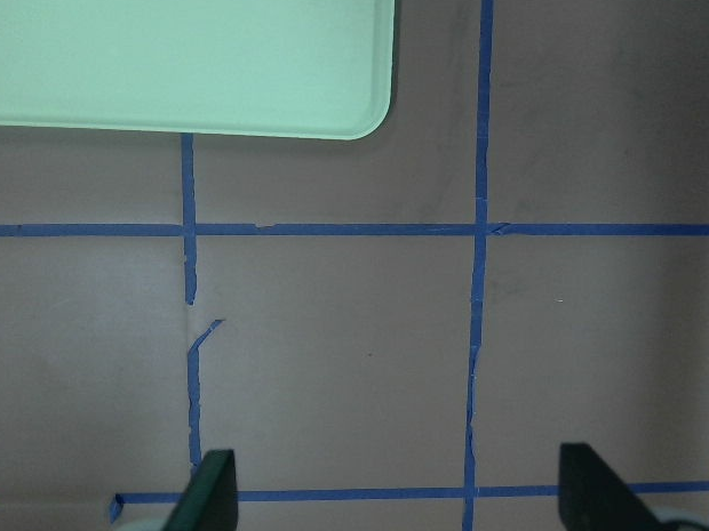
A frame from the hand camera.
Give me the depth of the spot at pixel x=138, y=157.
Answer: 17 inches.
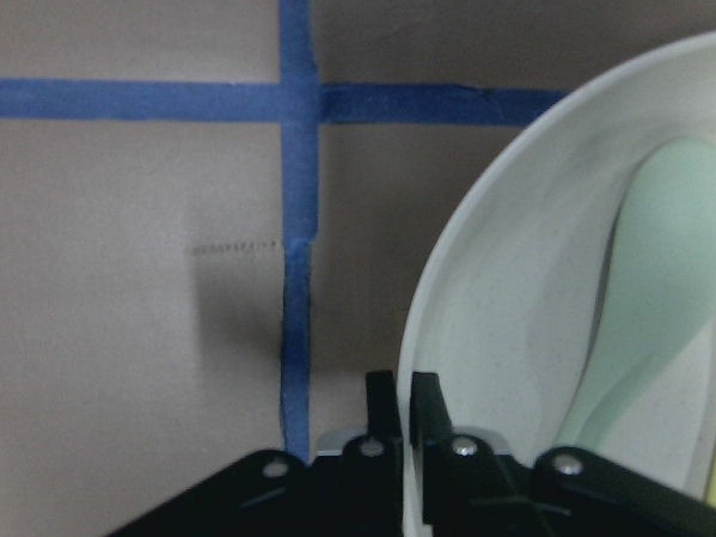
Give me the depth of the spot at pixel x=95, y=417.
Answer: 7 inches.
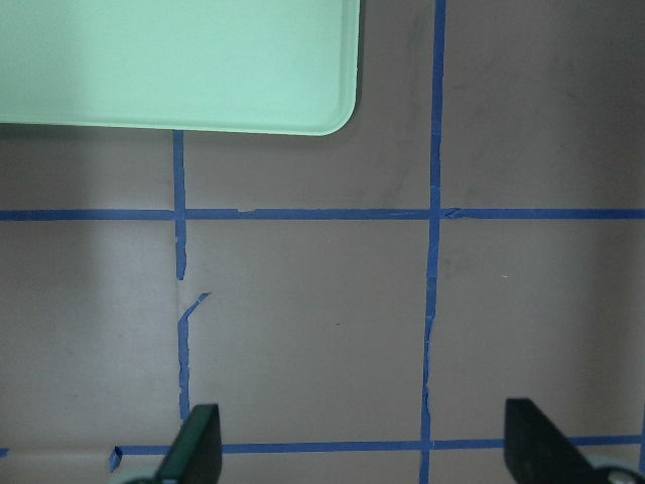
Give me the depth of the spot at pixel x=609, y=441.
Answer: 19 inches.
